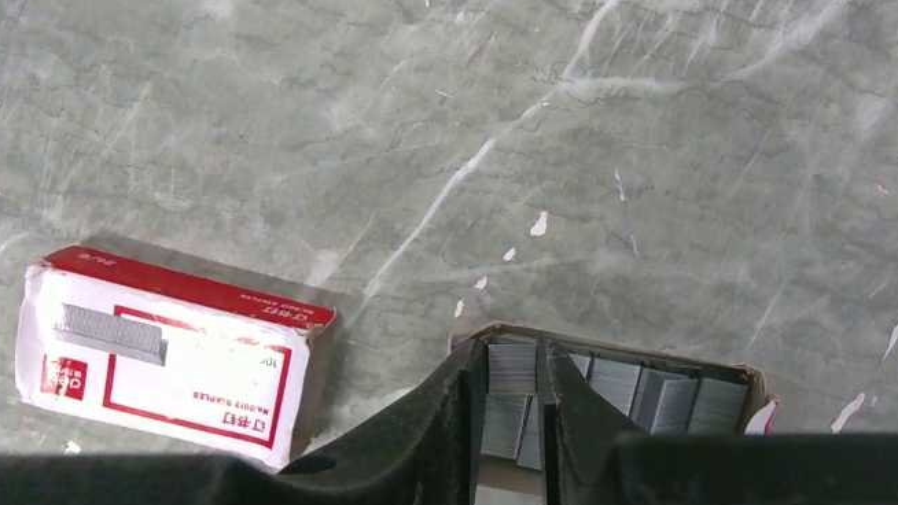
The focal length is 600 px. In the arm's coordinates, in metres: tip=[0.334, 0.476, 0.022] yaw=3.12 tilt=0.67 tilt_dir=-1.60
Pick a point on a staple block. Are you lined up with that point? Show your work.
Staple block: pixel (514, 378)
Going straight down, the gripper lands at: (512, 345)
Gap right in the image ≈ 0.000 m
Gap up in the image ≈ -0.010 m
Image right, in the arm's axes = (cos(yaw), sin(yaw)) = (cos(3.12), sin(3.12)) = (-1.000, 0.022)
Image up, in the arm's axes = (-sin(yaw), cos(yaw)) = (-0.022, -1.000)
Move = gap right * image right + gap up * image up = 0.000 * (-1.000, 0.022) + (-0.010) * (-0.022, -1.000) = (0.000, 0.010) m
Goal = tip + move = (0.334, 0.476) + (0.000, 0.010) = (0.334, 0.486) m
Distance to move = sqrt(0.000^2 + 0.010^2) = 0.010 m
Lined up (within 0.02 m)? 0.010 < 0.02, so yes
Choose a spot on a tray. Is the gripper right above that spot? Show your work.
Tray: pixel (628, 350)
Going straight down, the gripper lands at: (512, 345)
Gap right in the image ≈ 0.031 m
Gap up in the image ≈ -0.003 m
Image right, in the arm's axes = (cos(yaw), sin(yaw)) = (cos(3.12), sin(3.12)) = (-1.000, 0.022)
Image up, in the arm's axes = (-sin(yaw), cos(yaw)) = (-0.022, -1.000)
Move = gap right * image right + gap up * image up = 0.031 * (-1.000, 0.022) + (-0.003) * (-0.022, -1.000) = (-0.031, 0.004) m
Goal = tip + move = (0.334, 0.476) + (-0.031, 0.004) = (0.303, 0.480) m
Distance to move = sqrt((-0.031)^2 + 0.004^2) = 0.031 m
Lined up (within 0.02 m)? 0.031 >= 0.02, so no
